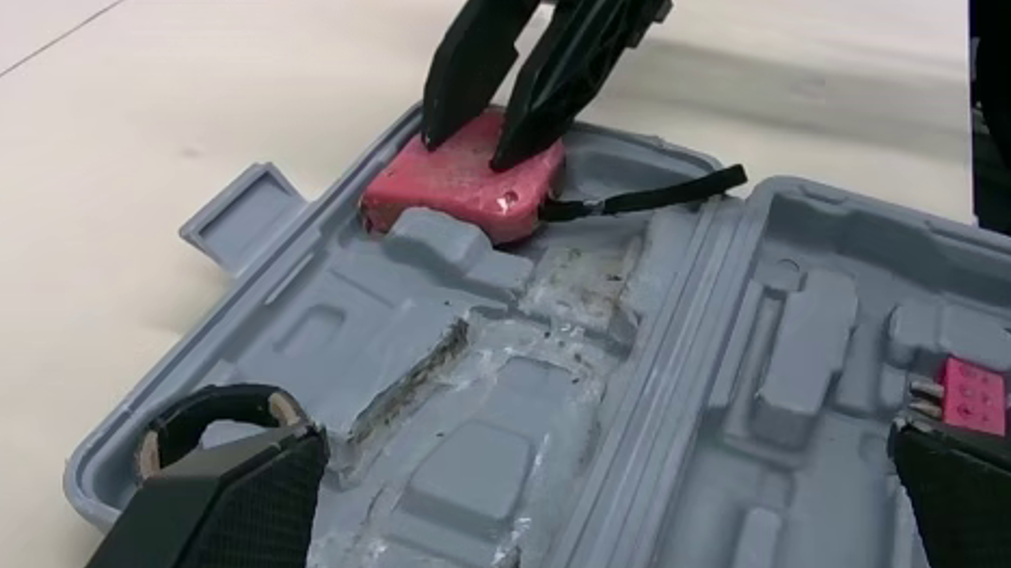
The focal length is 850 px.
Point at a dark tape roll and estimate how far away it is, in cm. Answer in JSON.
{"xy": [171, 435], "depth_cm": 21.3}
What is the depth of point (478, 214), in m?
0.272
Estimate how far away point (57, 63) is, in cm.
36.5
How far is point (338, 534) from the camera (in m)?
0.204
